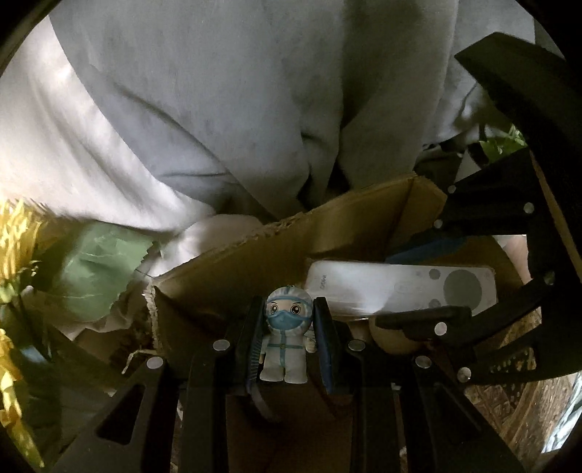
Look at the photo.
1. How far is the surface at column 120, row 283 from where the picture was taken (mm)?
126 mm
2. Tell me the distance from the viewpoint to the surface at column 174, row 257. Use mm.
250 mm
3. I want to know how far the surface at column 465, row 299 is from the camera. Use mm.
104 mm
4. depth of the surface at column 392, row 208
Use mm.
191 mm
